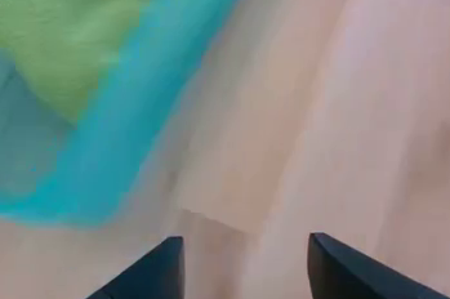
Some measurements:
Input: Looking through the wrist camera, do I go up or down to face the green towel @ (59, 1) head-on?
Output: up
Input: Moving forward 0.3 m along where it's aimed, does the hand stay short of the green towel?
Output: Nope
Input: Relative to the gripper, how far over to the left or right is the green towel (m)?
Output: 0.078 to the left
